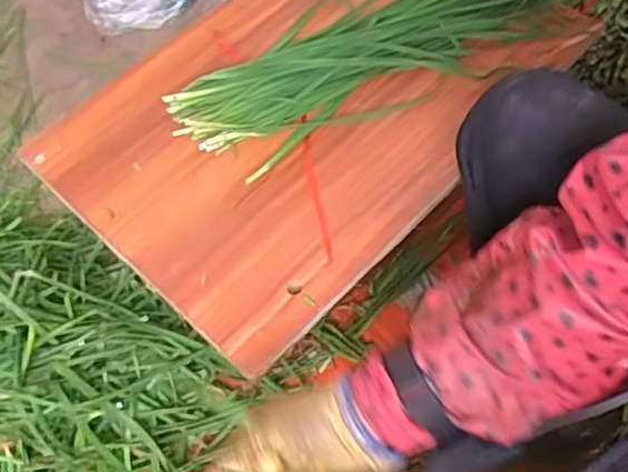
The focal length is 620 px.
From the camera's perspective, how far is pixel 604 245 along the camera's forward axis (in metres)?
0.32

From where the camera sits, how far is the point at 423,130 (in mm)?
648

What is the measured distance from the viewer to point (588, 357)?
35.6 cm

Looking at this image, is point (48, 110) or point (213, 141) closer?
point (213, 141)

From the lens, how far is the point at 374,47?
684 millimetres

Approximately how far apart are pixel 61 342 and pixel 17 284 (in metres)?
0.13

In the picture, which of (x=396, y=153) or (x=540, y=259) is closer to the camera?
(x=540, y=259)

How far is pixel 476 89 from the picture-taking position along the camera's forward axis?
0.67 metres

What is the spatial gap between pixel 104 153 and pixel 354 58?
292mm

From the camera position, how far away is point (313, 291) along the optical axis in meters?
0.56

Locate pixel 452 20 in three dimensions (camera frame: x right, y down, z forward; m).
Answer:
(0.158, -0.243, 0.692)

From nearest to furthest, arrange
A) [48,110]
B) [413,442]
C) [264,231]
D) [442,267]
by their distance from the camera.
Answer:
1. [413,442]
2. [264,231]
3. [442,267]
4. [48,110]

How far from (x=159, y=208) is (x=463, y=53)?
0.37 m

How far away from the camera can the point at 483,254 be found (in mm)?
433

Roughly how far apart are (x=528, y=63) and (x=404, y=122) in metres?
0.17

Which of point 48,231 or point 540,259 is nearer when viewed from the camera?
point 540,259

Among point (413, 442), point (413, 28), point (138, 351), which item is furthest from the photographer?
point (138, 351)

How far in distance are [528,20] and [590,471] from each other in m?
0.50

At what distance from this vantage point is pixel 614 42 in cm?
83.0

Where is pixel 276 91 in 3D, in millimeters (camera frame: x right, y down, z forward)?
(-37, -153, 667)

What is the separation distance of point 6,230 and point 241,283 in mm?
606

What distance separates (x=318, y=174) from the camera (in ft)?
2.10

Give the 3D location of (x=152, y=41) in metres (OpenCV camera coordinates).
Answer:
(-0.328, -0.402, 1.325)
